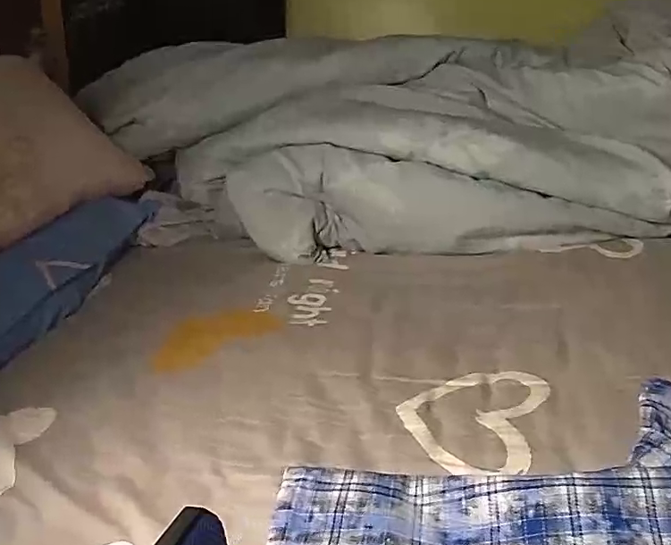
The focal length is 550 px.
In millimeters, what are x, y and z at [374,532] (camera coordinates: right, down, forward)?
(17, 133, 260)

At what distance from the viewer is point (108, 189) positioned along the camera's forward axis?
82.4 centimetres

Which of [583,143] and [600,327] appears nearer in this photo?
[600,327]

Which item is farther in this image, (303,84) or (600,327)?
(303,84)

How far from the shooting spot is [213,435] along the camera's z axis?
0.403 meters

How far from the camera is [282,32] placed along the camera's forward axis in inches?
39.94

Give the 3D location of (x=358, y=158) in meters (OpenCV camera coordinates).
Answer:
(0.025, -0.138, 0.659)

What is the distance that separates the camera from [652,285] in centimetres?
51.4

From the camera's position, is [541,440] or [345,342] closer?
[541,440]

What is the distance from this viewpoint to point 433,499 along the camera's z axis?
28.4cm

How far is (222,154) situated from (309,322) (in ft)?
1.040

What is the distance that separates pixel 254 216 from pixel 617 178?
447 millimetres

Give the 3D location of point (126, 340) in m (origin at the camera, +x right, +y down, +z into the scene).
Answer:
(-0.236, 0.068, 0.580)

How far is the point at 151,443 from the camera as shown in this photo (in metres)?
0.405

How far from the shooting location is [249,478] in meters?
0.352

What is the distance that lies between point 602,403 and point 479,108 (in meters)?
0.459

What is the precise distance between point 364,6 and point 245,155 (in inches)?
17.67

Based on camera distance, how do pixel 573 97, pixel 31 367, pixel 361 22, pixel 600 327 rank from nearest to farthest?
1. pixel 600 327
2. pixel 31 367
3. pixel 573 97
4. pixel 361 22

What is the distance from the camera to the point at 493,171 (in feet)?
2.010

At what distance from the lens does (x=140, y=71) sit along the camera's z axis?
0.855 m

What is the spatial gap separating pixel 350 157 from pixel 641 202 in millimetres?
353

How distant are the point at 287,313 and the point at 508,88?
0.437 m

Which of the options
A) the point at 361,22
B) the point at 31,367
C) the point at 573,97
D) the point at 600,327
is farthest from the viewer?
the point at 361,22
